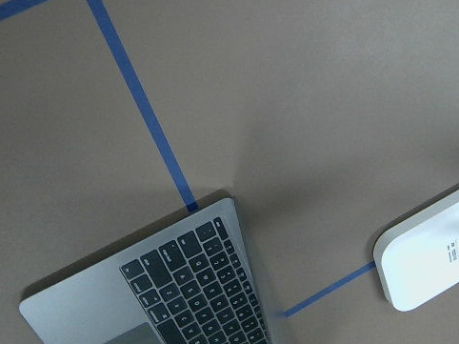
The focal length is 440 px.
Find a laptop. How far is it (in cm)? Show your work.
Location: (180, 287)
Opposite edges: (34, 329), (250, 269)
Size in pixels = √((250 - 34)² + (329 - 269)²) = 224 px
Actual size ≈ 21.1 cm
Distance = focal length · actual size / size in pixels = 440 · 21.1 / 224 = 41.4 cm
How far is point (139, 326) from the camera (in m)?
0.433
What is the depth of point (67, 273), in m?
0.395
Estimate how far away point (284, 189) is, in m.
0.428
